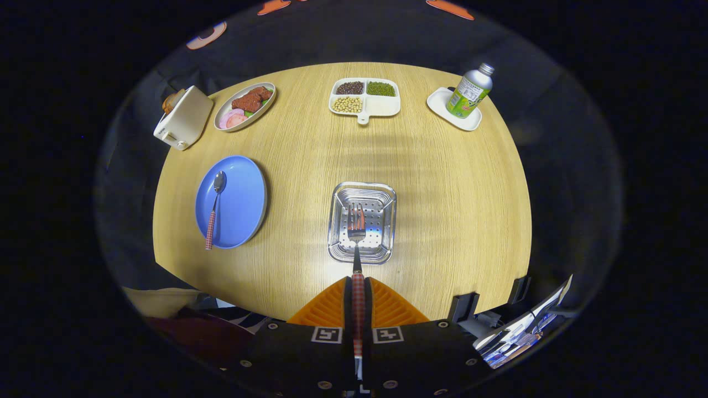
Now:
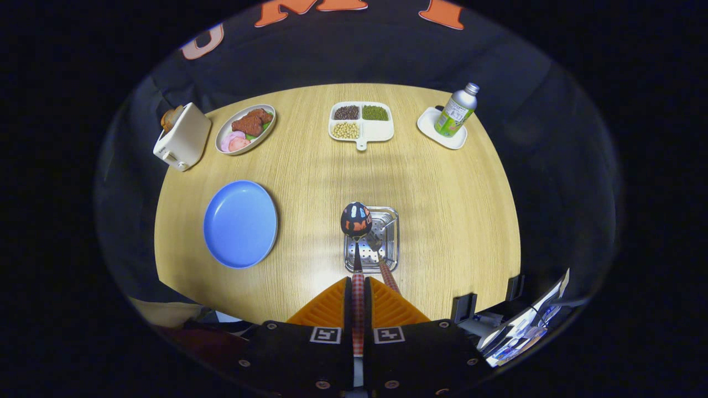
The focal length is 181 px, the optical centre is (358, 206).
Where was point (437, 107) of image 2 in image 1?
[449, 88]
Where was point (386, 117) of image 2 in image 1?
[393, 93]
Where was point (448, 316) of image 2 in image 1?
[446, 315]
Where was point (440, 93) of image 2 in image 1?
[452, 75]
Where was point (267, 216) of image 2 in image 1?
[256, 191]
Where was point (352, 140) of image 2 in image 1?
[353, 114]
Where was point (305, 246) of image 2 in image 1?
[295, 226]
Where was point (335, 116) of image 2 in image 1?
[337, 91]
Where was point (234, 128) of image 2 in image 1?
[234, 106]
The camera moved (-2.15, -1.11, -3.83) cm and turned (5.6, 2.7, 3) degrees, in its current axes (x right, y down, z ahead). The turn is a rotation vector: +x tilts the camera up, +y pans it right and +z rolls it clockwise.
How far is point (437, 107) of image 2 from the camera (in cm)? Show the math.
Match in image 1: (449, 88)
Lens distortion: too large to triangulate
Depth: about 44.2 cm
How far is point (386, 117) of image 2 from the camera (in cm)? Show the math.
Match in image 1: (393, 93)
Lens distortion: too large to triangulate
Depth: about 40.8 cm
